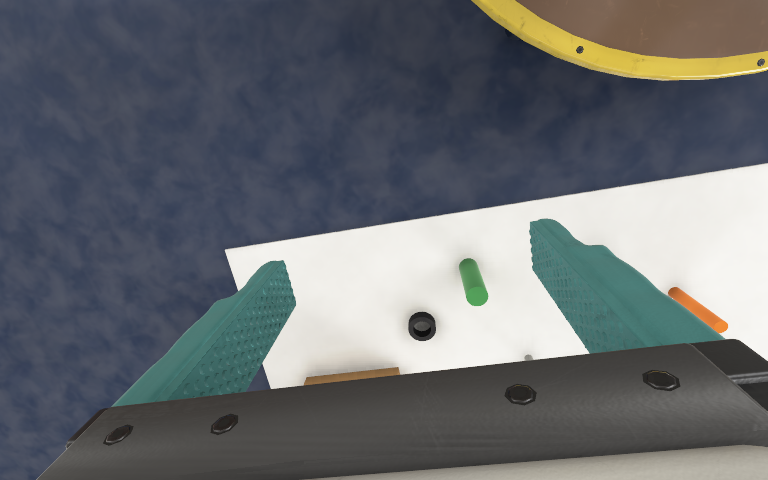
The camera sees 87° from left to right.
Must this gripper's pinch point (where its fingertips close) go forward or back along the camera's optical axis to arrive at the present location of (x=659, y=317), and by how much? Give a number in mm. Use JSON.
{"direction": "back", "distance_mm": 93}

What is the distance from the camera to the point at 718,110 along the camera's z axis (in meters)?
0.478

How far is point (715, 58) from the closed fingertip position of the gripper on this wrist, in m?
0.342

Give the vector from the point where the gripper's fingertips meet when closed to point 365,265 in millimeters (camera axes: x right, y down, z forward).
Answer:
(-36, 25, 390)

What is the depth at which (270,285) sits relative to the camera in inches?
6.68

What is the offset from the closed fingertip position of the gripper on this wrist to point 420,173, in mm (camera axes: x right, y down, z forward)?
(38, -99, 344)

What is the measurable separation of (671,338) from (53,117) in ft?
2.310

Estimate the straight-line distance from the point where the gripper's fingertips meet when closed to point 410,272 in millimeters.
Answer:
391

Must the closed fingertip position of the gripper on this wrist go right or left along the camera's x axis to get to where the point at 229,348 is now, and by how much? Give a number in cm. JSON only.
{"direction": "left", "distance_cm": 6.0}

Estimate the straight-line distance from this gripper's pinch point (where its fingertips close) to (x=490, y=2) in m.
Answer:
0.265

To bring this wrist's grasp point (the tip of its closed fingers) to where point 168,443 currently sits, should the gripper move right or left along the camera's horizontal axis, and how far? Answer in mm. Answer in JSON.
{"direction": "left", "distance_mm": 47}

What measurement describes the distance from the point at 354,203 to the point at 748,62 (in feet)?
1.359

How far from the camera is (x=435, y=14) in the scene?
0.467m

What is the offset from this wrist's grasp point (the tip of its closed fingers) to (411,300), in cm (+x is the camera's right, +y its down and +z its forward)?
(3.0, 7.6, 40.3)

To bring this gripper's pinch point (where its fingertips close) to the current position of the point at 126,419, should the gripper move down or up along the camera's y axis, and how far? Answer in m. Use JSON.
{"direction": "down", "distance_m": 0.023}

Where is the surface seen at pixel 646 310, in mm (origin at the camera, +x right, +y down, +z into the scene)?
(62, 17, 96)

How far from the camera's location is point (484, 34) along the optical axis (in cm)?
47.0

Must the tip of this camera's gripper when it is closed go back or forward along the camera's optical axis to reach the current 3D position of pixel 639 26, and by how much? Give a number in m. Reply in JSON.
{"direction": "forward", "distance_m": 0.144}

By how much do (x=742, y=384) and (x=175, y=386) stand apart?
0.123 m

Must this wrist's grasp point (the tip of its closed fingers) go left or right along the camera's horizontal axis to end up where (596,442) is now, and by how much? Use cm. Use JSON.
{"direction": "right", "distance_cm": 1.8}
